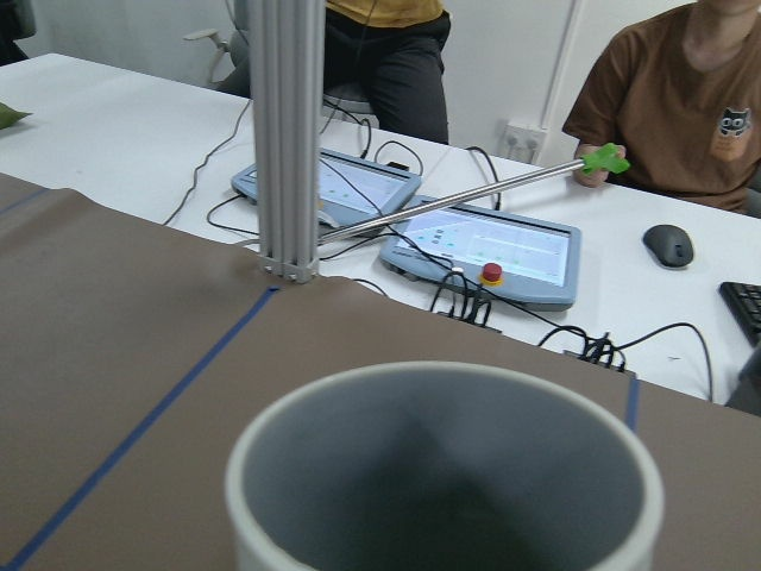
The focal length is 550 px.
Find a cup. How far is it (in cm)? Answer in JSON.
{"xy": [392, 466], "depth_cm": 14.8}
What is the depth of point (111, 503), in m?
0.418
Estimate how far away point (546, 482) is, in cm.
13.8
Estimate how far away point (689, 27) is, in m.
1.215
